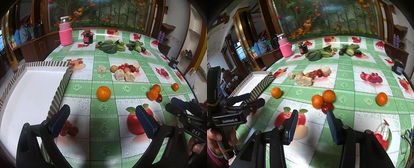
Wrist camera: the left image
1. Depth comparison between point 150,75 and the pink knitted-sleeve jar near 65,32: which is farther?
the pink knitted-sleeve jar near 65,32
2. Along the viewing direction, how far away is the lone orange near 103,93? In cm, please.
16.7 centimeters
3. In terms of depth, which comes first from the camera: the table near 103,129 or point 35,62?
the table near 103,129
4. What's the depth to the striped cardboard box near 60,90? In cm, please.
16.0 centimeters
